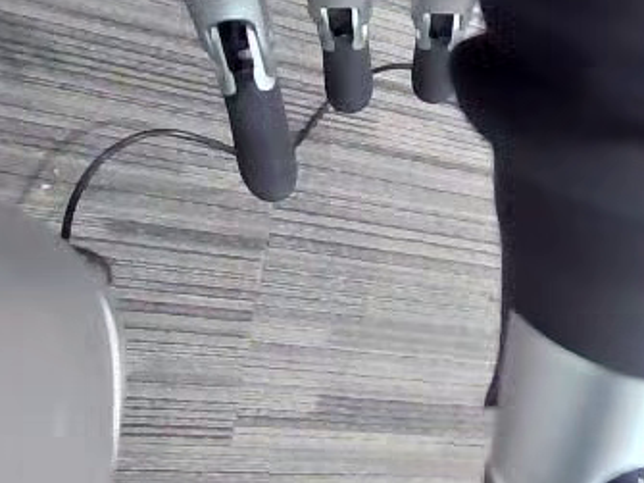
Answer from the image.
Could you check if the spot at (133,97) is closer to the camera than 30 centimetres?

no

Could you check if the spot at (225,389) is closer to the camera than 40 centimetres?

no

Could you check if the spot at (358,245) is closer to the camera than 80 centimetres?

yes

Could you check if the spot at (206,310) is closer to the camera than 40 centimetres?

no

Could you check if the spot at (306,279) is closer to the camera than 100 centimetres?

yes

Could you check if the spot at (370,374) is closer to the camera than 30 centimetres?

no

